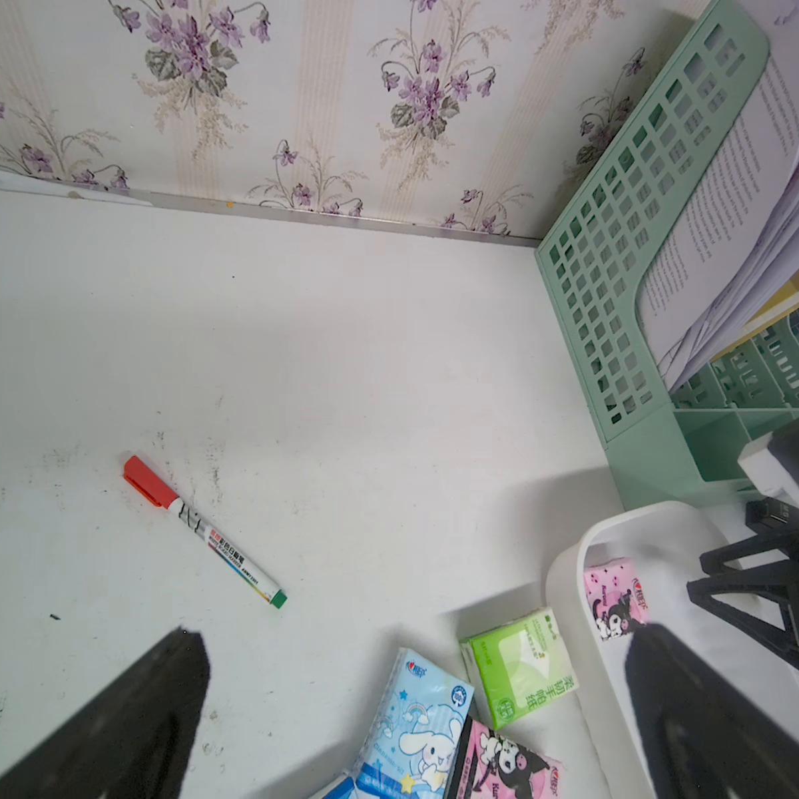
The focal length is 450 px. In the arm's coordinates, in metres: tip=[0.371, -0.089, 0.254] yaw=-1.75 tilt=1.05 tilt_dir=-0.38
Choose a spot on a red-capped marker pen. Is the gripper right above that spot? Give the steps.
Red-capped marker pen: at (203, 532)
Going straight down, the gripper lands at: (300, 675)
Gap right in the picture: about -0.077 m
Gap up in the picture: about 0.078 m
Picture right, in the arm's axes = (cos(yaw), sin(yaw)) = (cos(-1.75), sin(-1.75)) = (-0.178, -0.984)
Picture up, in the arm's axes = (-sin(yaw), cos(yaw)) = (0.984, -0.178)
Move = gap right * picture right + gap up * picture up = -0.077 * (-0.178, -0.984) + 0.078 * (0.984, -0.178) = (0.090, 0.062) m
Target = tip + move = (0.371, -0.089) + (0.090, 0.062) = (0.461, -0.027) m
Distance to move = sqrt(0.090^2 + 0.062^2) = 0.109 m
Lined up (within 0.02 m)? 0.109 >= 0.02, so no
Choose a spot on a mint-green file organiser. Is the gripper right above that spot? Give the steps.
Mint-green file organiser: at (652, 276)
Going straight down, the gripper lands at: (300, 675)
Gap right in the picture: about 0.266 m
Gap up in the picture: about 0.293 m
Picture right, in the arm's axes = (cos(yaw), sin(yaw)) = (cos(-1.75), sin(-1.75)) = (-0.178, -0.984)
Picture up, in the arm's axes = (-sin(yaw), cos(yaw)) = (0.984, -0.178)
Move = gap right * picture right + gap up * picture up = 0.266 * (-0.178, -0.984) + 0.293 * (0.984, -0.178) = (0.241, -0.314) m
Target = tip + move = (0.371, -0.089) + (0.241, -0.314) = (0.612, -0.403) m
Distance to move = sqrt(0.241^2 + (-0.314)^2) = 0.396 m
Lined up (within 0.02 m)? 0.396 >= 0.02, so no
